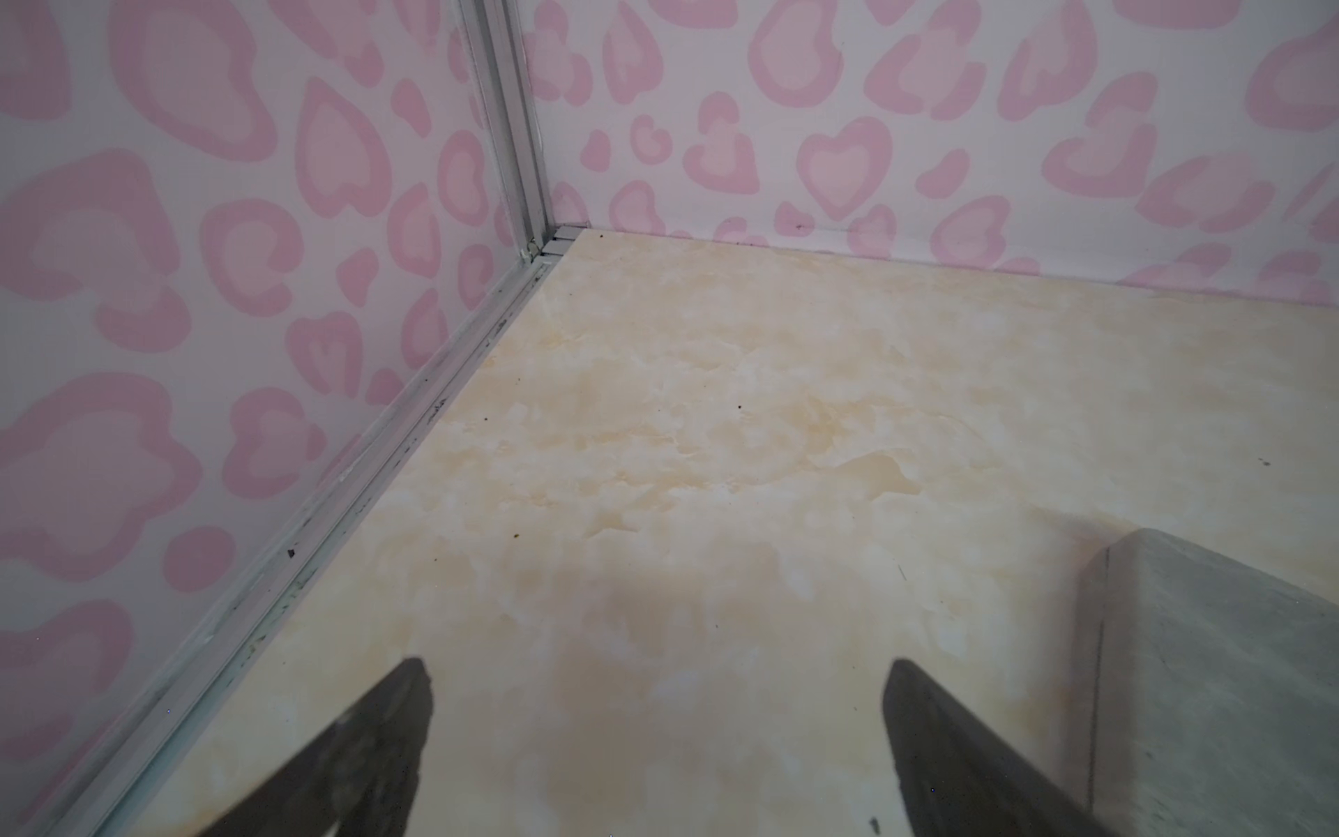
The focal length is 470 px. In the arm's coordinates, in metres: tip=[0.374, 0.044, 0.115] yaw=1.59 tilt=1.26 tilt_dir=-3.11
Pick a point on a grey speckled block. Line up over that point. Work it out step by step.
Grey speckled block: at (1206, 652)
Spot straight below the gripper: (654, 794)
Gap right in the picture ≈ 0.190 m
Gap up in the picture ≈ 0.028 m
Picture right, in the arm's axes = (cos(yaw), sin(yaw)) = (cos(1.59), sin(1.59)) = (-0.019, 1.000)
Picture up, in the arm's axes = (-sin(yaw), cos(yaw)) = (-1.000, -0.019)
Move = gap right × picture right + gap up × picture up = 0.190 × (-0.019, 1.000) + 0.028 × (-1.000, -0.019) = (-0.032, 0.189) m
Goal = tip + move = (0.374, 0.044) + (-0.032, 0.189) = (0.342, 0.233) m
Length of the move = √((-0.032)² + 0.189²) = 0.192 m
Lined up before moving (within 0.02 m)? 0.192 ≥ 0.02, so no
